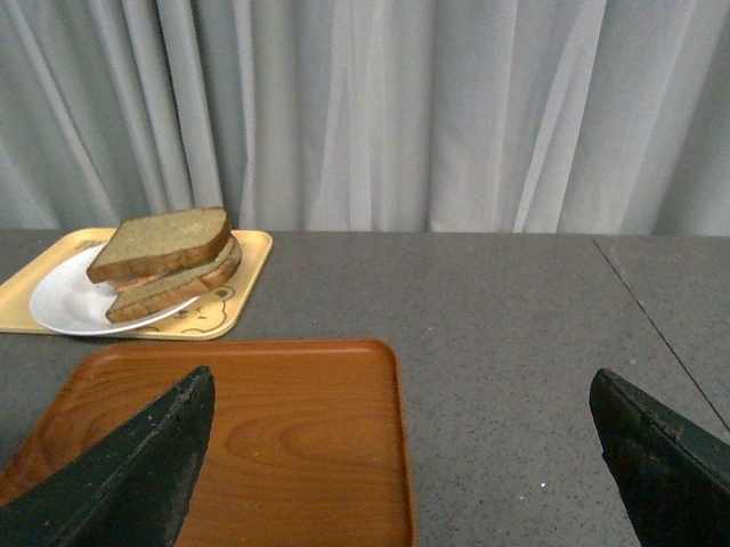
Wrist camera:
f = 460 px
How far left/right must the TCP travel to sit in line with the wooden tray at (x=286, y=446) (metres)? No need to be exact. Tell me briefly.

It comes to 0.07 metres left.

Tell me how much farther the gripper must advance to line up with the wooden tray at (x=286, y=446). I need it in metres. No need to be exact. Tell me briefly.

0.17 metres.

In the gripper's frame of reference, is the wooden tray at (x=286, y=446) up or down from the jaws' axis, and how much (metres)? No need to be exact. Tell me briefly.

Go 0.23 metres down.

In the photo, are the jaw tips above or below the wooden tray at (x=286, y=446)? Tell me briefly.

In the photo, the jaw tips are above the wooden tray at (x=286, y=446).

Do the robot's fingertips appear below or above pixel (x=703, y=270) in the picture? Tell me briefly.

In the picture, the robot's fingertips are below pixel (x=703, y=270).

